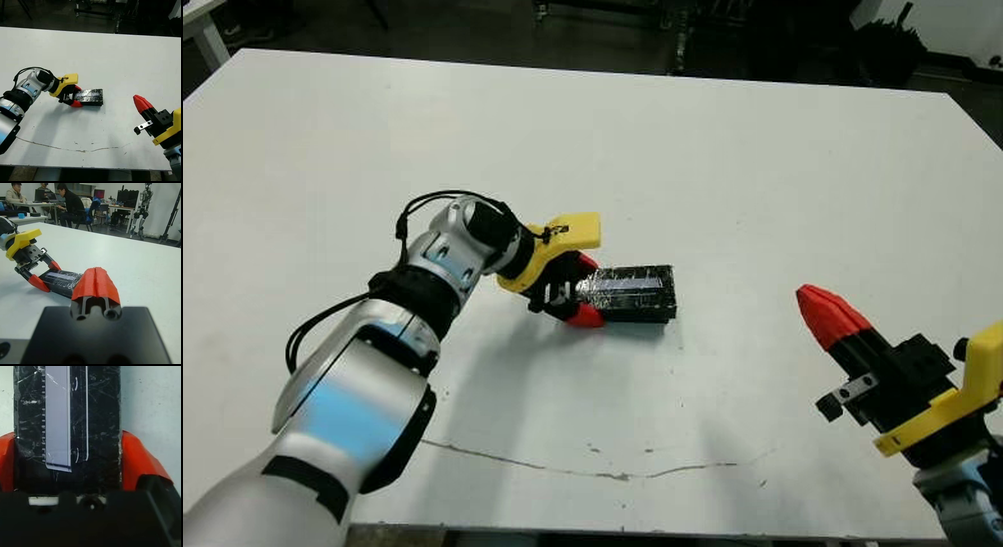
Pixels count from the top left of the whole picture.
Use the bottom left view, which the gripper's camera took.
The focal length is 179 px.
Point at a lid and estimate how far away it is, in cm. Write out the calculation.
Pixel: (67, 374)
Opposite edges: (14, 398), (120, 396)
Span in the image = sqrt((120 - 14)^2 + (398 - 396)^2) = 106 px
True span ≈ 6.1 cm
Distance from the camera = focal length * true span / span in the image = 179 * 6.1 / 106 = 10.3 cm
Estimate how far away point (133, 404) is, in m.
0.142
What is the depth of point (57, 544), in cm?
4.6
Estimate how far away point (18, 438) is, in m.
0.106
